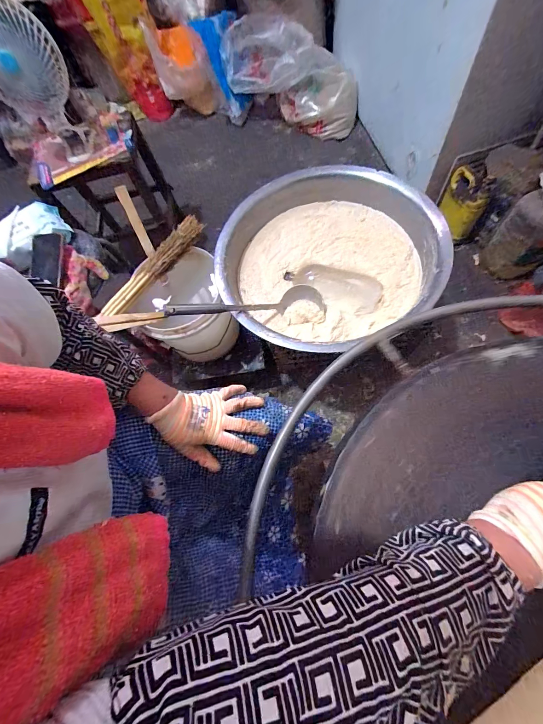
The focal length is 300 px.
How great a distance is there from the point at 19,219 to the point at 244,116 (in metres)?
1.266

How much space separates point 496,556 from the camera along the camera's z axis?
246 millimetres

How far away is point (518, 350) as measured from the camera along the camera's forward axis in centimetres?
40.5

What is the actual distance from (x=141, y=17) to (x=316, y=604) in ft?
6.762

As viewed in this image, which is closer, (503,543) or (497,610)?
(497,610)

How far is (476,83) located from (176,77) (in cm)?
134.4

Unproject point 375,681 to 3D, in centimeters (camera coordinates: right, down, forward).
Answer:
(6.5, 20.0, 18.6)

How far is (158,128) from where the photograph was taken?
5.714 feet

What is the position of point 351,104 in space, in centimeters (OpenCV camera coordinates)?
(35.0, -112.4, 129.3)

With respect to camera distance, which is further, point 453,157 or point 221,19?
point 221,19

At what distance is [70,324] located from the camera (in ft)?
1.270

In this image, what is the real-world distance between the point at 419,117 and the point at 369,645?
183.9cm

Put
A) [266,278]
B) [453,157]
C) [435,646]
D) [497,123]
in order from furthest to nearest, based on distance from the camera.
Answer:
[453,157], [497,123], [266,278], [435,646]

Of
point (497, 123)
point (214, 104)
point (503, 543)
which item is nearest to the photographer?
point (503, 543)

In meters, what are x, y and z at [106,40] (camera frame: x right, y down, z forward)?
(-0.784, -1.531, 1.413)

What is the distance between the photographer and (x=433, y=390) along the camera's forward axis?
1.328 ft

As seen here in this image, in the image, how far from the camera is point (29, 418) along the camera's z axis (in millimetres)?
201

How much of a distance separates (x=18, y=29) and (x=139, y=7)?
964mm

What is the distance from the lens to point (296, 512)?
0.601 metres

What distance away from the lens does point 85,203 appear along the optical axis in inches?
49.50

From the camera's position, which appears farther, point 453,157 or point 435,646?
point 453,157

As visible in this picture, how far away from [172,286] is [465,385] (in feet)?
2.293

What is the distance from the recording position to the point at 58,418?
21.9 cm
